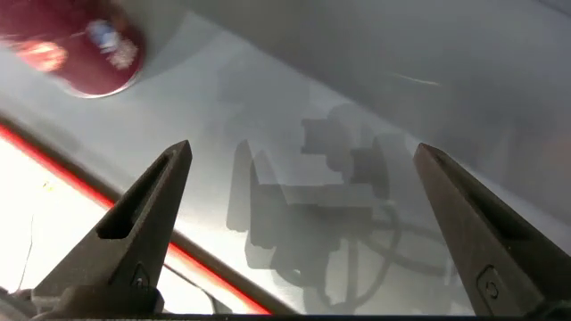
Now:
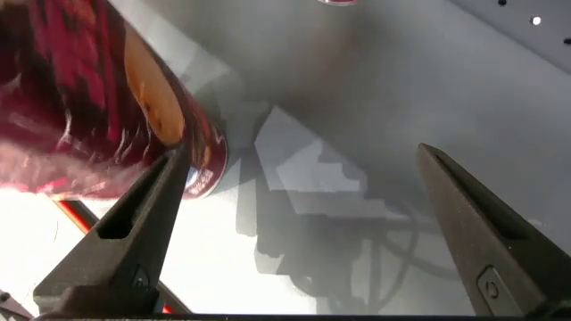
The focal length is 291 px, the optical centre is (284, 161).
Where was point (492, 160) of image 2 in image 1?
[396, 42]
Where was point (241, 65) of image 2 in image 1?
out of view
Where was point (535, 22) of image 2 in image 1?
out of view
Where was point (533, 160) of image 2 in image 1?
[431, 37]
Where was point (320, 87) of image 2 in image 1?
out of view
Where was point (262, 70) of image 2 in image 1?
out of view
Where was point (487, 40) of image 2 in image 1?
out of view
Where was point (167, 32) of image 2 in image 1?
out of view
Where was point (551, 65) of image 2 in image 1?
out of view
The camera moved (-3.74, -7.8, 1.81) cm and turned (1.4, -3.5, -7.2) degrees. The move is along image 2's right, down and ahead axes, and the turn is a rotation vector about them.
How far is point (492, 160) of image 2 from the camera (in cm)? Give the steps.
Same point in image 1: (396, 42)
Lens distortion: small
Corrected for the turn = (396, 42) rotated by (-1.4, 3.5, 7.2) degrees = (430, 63)
Shift in y = 63 − 160 = -97 px
Pixels from centre = 63 − 161 = -98 px
Depth = (focal length × move down − pixels from centre × move ahead) ÷ shift = (291 × (-7.8) − (-98) × 1.81) ÷ (-97) = (-2269.8 − (-177.38)) ÷ (-97) = -2092.42 ÷ (-97) = 21.6 cm
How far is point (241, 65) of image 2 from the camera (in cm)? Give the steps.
Same point in image 1: out of view, so can't triangulate
Estimated depth ≈ 24.1 cm
